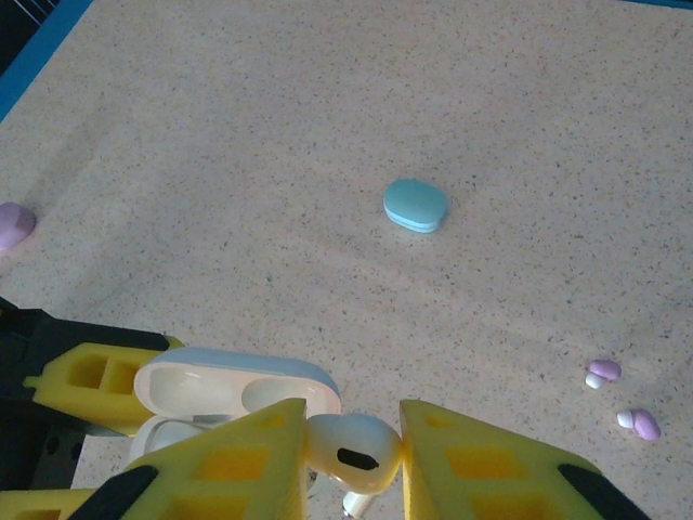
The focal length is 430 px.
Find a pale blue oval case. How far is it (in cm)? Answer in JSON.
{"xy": [415, 205], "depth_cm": 38.3}
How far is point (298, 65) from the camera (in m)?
0.499
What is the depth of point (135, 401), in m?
0.128
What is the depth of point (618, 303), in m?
0.348
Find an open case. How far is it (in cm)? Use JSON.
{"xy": [227, 388], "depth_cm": 12.0}
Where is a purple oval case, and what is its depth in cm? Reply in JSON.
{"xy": [13, 225], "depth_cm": 46.3}
